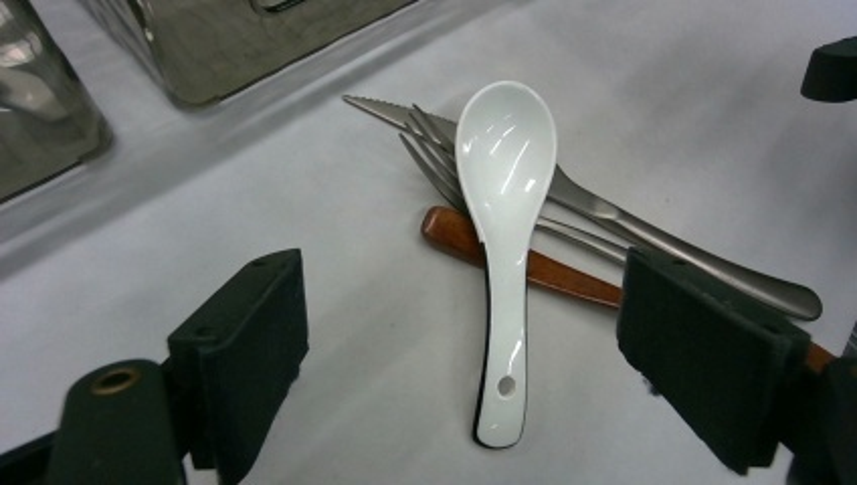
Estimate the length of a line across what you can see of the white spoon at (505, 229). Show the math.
Real size: about 13.4 cm
Endpoints: (505, 81), (505, 445)
Size in pixels = 445 - 81 = 364 px
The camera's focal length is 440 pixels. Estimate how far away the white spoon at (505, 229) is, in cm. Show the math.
Distance = focal length * real size / size in pixels = 440 * 13.4 / 364 = 16.2 cm
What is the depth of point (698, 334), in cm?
7.6
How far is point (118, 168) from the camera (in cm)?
15.3
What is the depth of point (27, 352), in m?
0.13
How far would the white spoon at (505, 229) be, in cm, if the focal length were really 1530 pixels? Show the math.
Distance = focal length * real size / size in pixels = 1530 * 13.4 / 364 = 56.3 cm
